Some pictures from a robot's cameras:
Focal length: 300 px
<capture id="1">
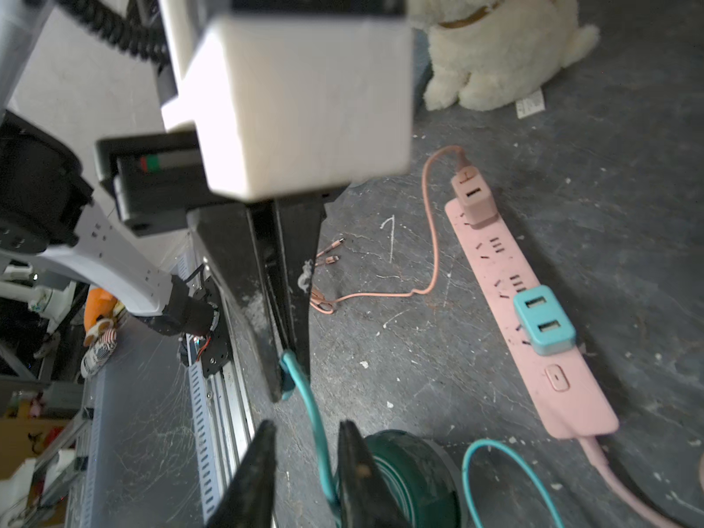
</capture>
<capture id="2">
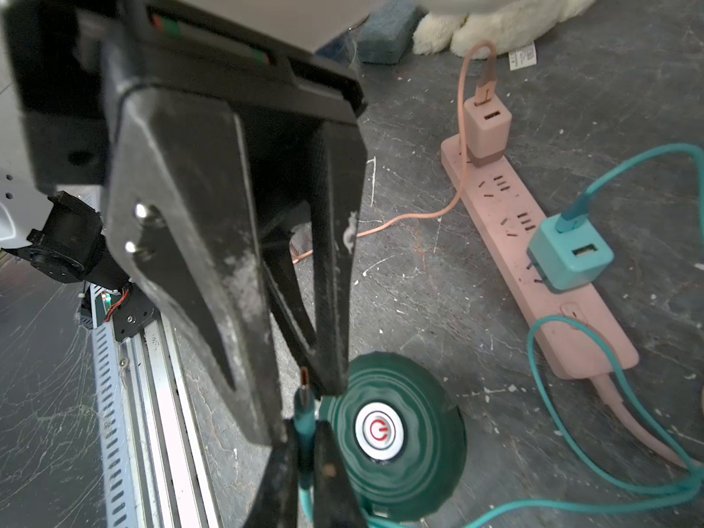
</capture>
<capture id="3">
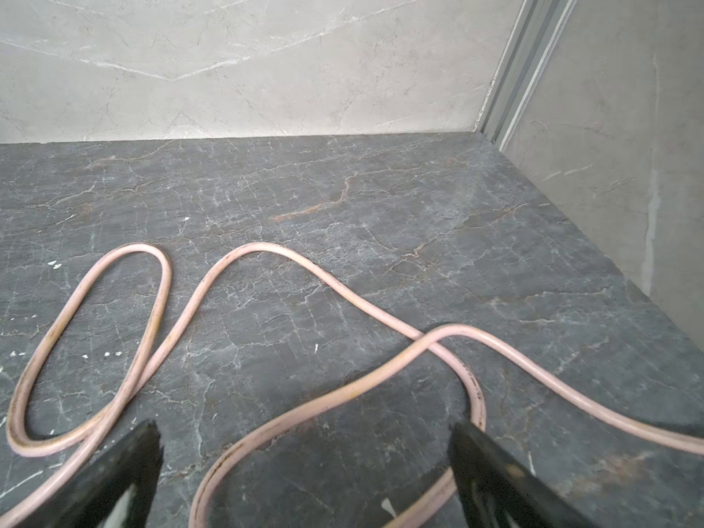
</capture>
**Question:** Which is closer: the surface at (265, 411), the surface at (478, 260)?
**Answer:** The surface at (265, 411).

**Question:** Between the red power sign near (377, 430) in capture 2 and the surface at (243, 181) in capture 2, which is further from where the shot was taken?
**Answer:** The red power sign near (377, 430) in capture 2.

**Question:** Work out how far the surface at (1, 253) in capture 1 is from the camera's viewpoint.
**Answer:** 23.3cm.

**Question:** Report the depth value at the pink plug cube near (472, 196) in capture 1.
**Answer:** 30.8cm.

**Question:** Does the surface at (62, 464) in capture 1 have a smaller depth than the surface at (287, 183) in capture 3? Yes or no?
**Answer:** No.

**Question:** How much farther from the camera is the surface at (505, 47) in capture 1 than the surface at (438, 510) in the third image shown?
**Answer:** 18.7cm.

